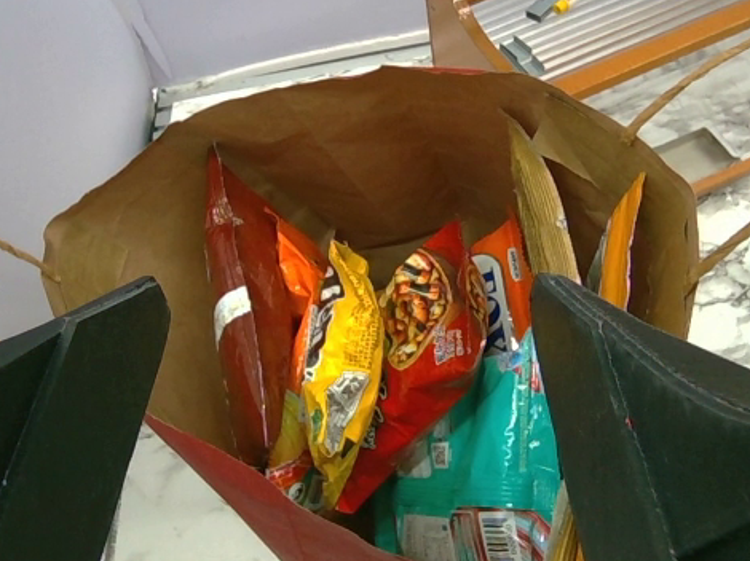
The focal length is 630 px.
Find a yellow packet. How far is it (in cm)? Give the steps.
Location: (345, 325)
Edge pixels: (328, 505), (355, 253)
Size in the image = √((355 - 328)² + (505 - 253)²) = 253 px
Real size ≈ 12.4 cm
Depth = focal length · real size / size in the image = 630 · 12.4 / 253 = 30.9 cm
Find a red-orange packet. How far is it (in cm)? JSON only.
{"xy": [433, 298], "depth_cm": 30.4}
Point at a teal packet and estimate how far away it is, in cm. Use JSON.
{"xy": [465, 509], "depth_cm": 25.8}
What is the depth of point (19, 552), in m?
0.087
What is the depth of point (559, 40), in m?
0.441
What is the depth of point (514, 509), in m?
0.241
